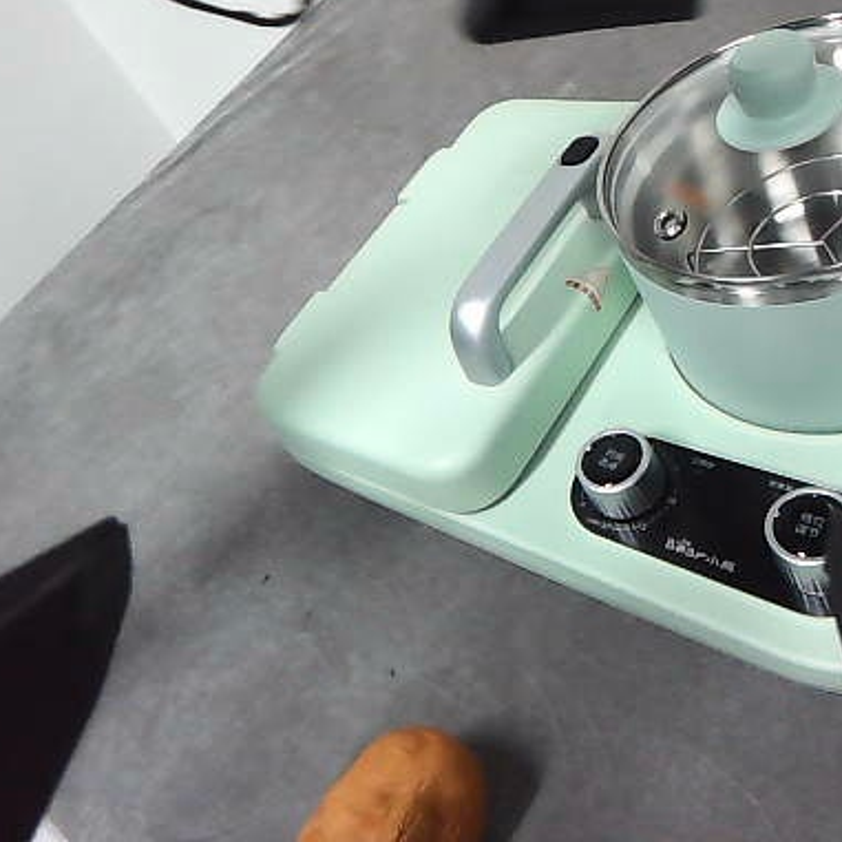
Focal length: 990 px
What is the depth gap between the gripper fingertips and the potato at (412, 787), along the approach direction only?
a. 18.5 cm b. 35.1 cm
a. 18.5 cm

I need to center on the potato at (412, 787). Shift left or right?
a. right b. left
b. left

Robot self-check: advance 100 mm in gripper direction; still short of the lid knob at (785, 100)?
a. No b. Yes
b. Yes

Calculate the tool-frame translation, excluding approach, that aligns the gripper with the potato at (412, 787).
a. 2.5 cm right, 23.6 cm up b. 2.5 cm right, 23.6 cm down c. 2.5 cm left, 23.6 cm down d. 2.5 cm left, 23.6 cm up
c. 2.5 cm left, 23.6 cm down

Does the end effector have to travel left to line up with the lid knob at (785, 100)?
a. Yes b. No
b. No

